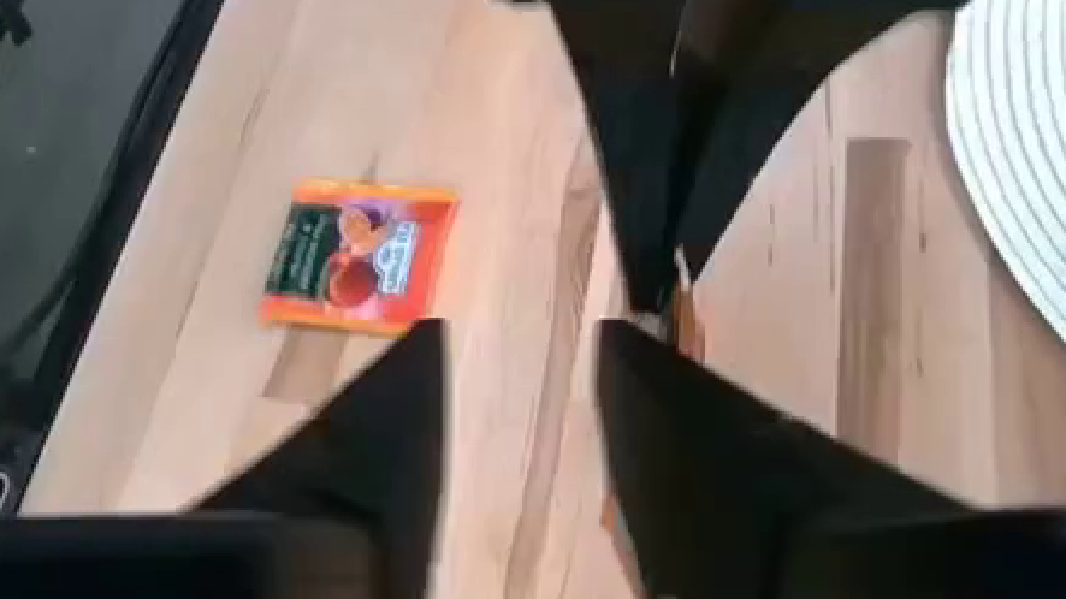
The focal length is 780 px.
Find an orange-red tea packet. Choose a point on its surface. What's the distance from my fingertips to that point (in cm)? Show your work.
Where the fingertips would meet: pixel (534, 349), depth ≈ 10.9 cm
Orange-red tea packet: pixel (362, 241), depth ≈ 33.2 cm
Forward = object depth - fingertip depth = 33.2 - 10.9 = 22.3 cm
Right of the fingertips ≈ -5.1 cm
Down from the fingertips ≈ -0.8 cm
Distance = sqrt(forward^2 + right^2 + down^2) = sqrt(22.3^2 + (-5.1)^2 + (-0.8)^2) = 22.9 cm
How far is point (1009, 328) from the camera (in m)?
0.247
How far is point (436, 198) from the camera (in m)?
0.332
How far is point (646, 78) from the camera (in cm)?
13.2
